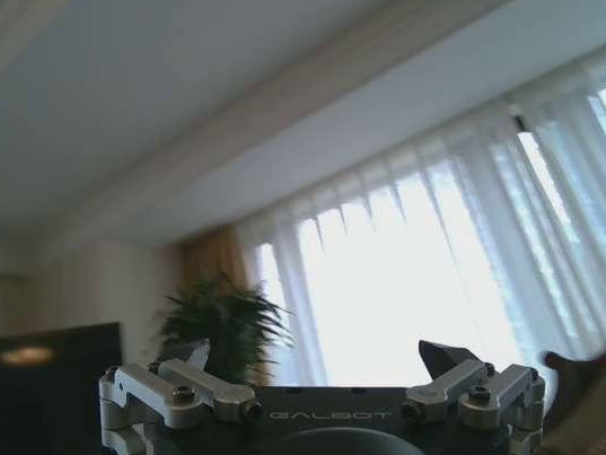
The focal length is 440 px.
[request] What's the distance between pixel (49, 419) and pixel (41, 364)? In feet, please.
[reply] 0.9 feet
[request] What's farther from the viewpoint: pixel (49, 419) or pixel (196, 263)?
[reply] pixel (196, 263)
[request] Find the real distance, not the image one, between pixel (38, 49) and pixel (196, 263). In feet, please.
[reply] 6.0 feet
[request] Can you tell me whether pixel (38, 49) or pixel (41, 364) is closer to the camera?
[reply] pixel (38, 49)
[request] From this vantage point, how far off is pixel (178, 133)? In feet, please.
[reply] 8.0 feet
